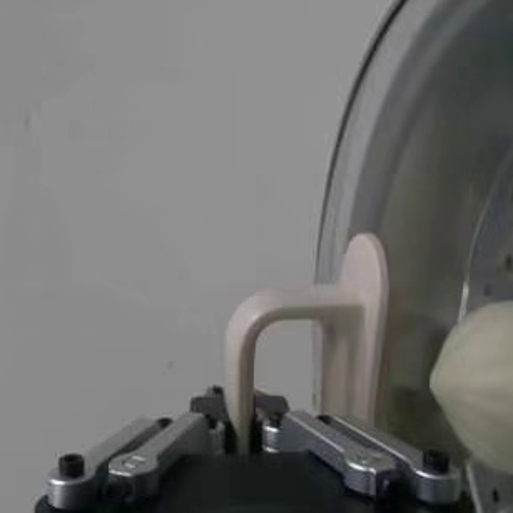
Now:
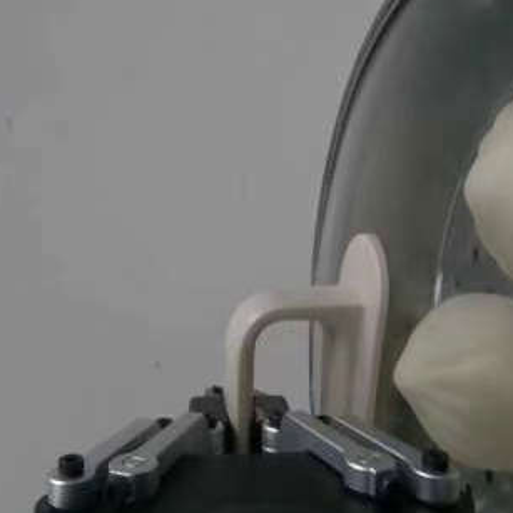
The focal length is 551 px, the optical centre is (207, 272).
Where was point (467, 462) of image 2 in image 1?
[499, 467]
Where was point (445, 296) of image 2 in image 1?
[476, 302]
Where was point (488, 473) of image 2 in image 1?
out of view
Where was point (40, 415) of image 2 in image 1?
[49, 407]
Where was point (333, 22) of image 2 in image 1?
[356, 23]
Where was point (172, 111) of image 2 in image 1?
[192, 106]
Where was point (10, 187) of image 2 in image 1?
[26, 177]
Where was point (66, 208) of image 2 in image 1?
[81, 200]
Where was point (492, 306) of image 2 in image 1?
out of view
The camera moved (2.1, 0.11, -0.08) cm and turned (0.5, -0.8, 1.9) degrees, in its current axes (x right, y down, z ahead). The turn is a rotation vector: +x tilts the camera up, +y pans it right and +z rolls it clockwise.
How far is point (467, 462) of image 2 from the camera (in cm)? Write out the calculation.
Same point in image 1: (499, 467)
Lens distortion: small
With the camera's turn undone = (499, 467) rotated by (-0.5, 0.8, -1.9) degrees = (516, 464)
Parallax in x = 516 - 467 = 49 px
Pixels from centre = 516 - 207 = 309 px
Depth = (focal length * move right - pixels from centre * move ahead) / parallax = (551 * 2.1 - 309 * (-0.08)) / 49 = (1157.1 - (-24.72)) / 49 = 1181.82 / 49 = 24.1 cm
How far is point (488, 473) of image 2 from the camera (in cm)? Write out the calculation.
Same point in image 1: out of view, so can't triangulate
Depth by eye ≈ 26.5 cm
